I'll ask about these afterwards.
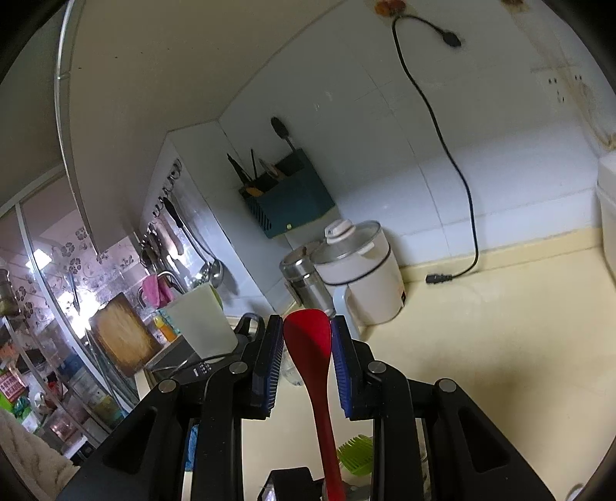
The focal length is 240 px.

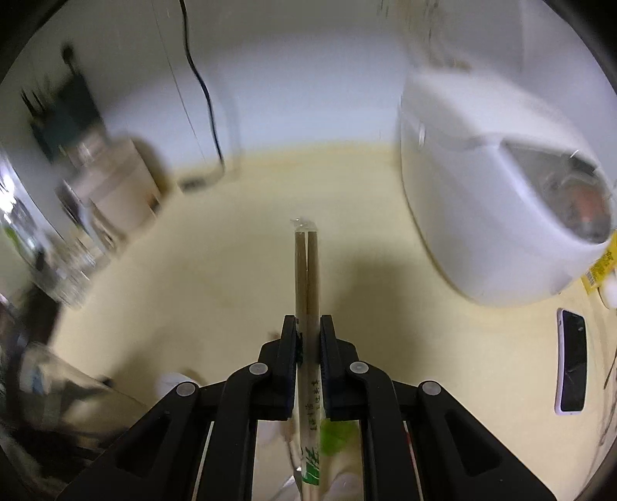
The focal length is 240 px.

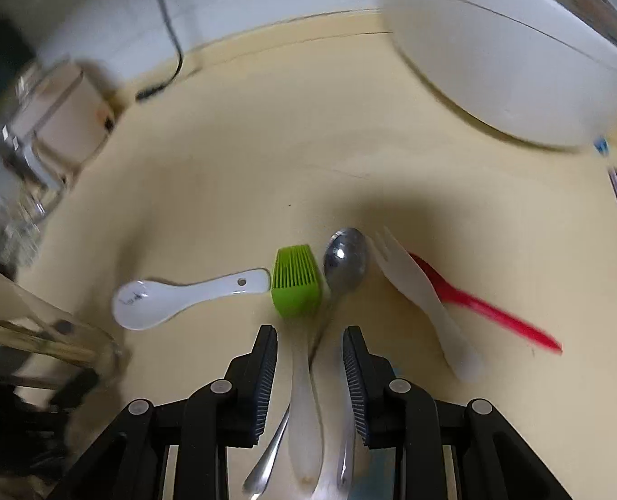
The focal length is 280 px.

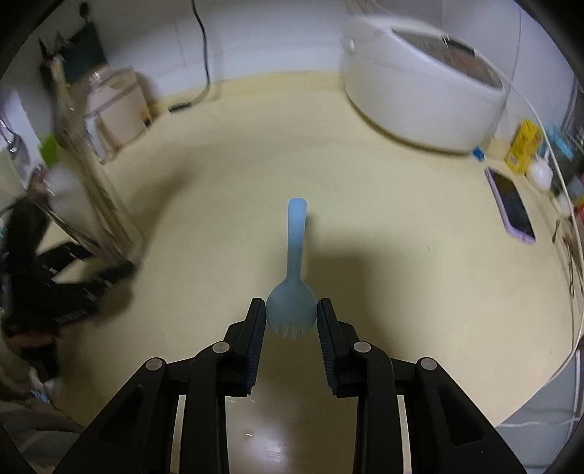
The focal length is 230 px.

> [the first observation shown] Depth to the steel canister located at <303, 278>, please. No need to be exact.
23 inches
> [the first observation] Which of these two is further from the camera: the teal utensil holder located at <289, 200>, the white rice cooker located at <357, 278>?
the teal utensil holder
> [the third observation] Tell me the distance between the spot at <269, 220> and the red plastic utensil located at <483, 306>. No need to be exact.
7 inches
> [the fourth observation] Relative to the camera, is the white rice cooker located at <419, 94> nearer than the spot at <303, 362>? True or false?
false
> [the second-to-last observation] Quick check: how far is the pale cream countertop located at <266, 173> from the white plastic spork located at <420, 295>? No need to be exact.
6 inches
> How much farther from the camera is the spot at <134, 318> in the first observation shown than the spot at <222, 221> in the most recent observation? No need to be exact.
34 inches
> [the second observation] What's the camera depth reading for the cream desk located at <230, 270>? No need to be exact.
12 inches
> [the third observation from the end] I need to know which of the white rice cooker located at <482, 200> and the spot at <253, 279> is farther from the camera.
the spot at <253, 279>
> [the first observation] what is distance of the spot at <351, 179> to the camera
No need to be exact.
20 inches
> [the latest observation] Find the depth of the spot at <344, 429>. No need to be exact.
5 inches
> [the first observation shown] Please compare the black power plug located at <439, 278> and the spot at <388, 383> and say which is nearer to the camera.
the spot at <388, 383>
